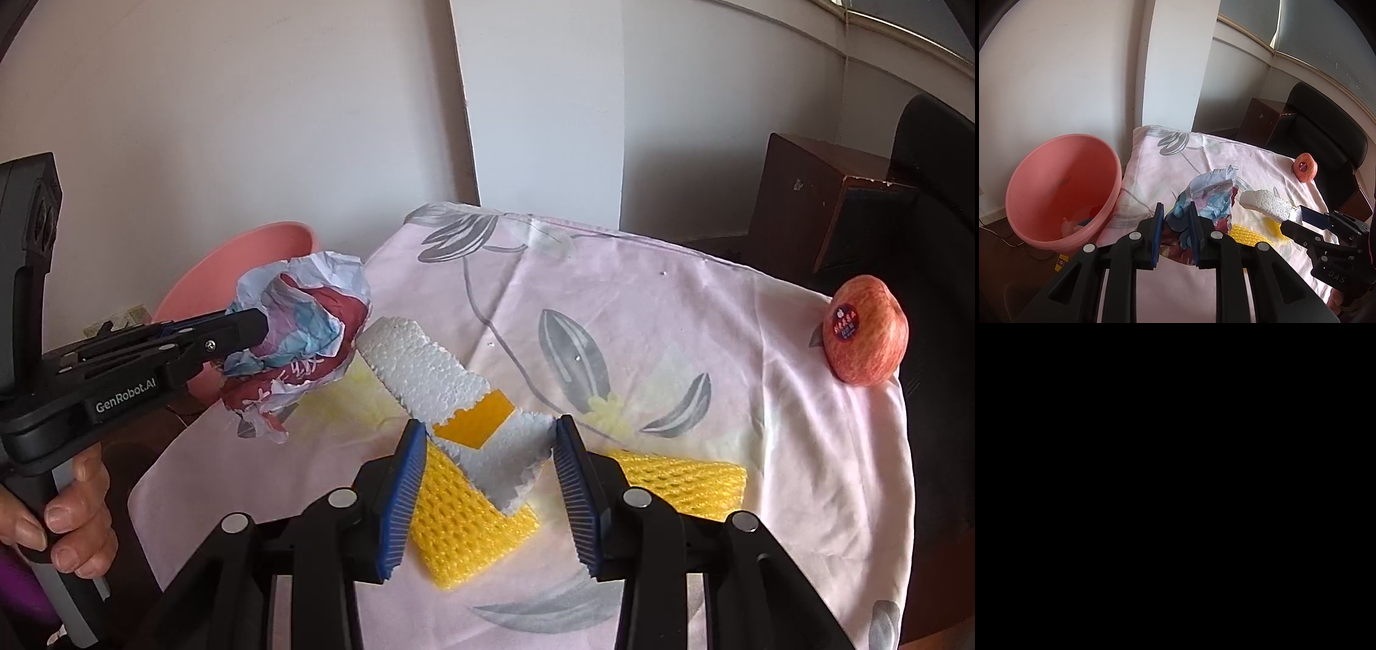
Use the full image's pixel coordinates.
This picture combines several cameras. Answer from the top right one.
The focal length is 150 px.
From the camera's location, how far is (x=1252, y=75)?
40.57 inches

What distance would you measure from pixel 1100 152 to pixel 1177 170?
14.8 cm

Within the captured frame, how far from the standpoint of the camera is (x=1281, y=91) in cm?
104.6

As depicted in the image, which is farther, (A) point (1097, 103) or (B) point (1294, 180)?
(A) point (1097, 103)

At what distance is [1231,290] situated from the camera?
0.136ft

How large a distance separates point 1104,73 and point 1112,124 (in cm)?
23.7

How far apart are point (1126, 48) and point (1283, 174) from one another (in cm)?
66.1

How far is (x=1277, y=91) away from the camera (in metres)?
1.091

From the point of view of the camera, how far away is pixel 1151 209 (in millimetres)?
212

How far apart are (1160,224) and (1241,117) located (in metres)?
1.531

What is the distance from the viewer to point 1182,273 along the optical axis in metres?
0.155

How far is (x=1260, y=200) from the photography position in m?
0.140

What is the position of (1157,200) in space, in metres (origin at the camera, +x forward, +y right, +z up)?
(0.227, -0.029, -0.047)

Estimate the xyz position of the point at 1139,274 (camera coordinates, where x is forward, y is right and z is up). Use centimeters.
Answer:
(14.4, -4.3, -12.4)

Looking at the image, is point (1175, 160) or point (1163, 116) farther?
point (1163, 116)

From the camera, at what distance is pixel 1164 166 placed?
283mm

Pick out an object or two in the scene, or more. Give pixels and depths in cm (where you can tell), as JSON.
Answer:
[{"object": "black chair", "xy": [1326, 139]}, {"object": "pink basin", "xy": [1061, 189], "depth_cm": 28.9}, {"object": "brown cabinet", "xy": [1262, 122], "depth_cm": 65.7}]

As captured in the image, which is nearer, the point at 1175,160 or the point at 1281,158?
the point at 1175,160
